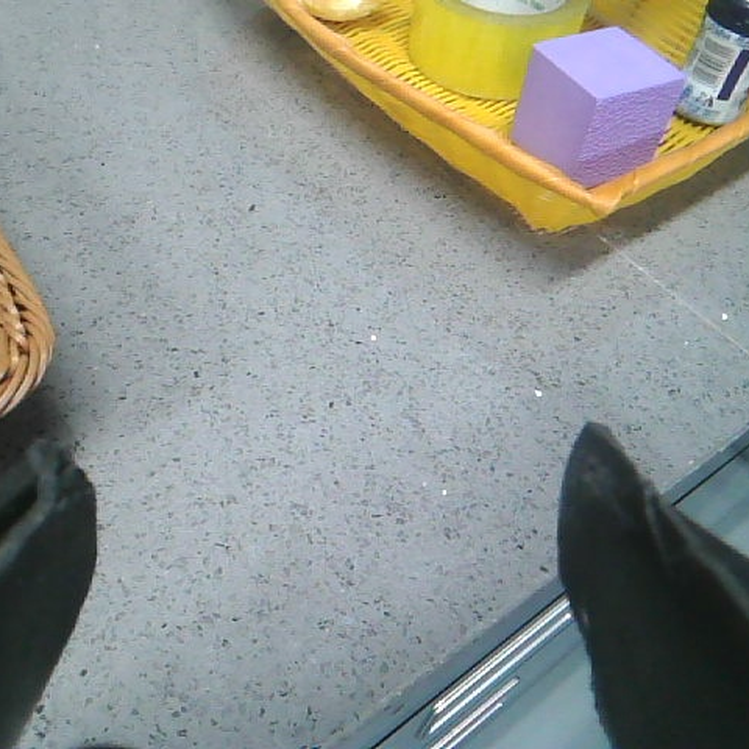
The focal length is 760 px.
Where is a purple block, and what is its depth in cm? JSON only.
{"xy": [601, 94], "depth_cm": 38.6}
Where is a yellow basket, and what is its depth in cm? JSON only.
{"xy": [465, 128], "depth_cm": 37.5}
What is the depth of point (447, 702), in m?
0.28
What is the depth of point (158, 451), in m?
0.32
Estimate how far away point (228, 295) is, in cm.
37.4
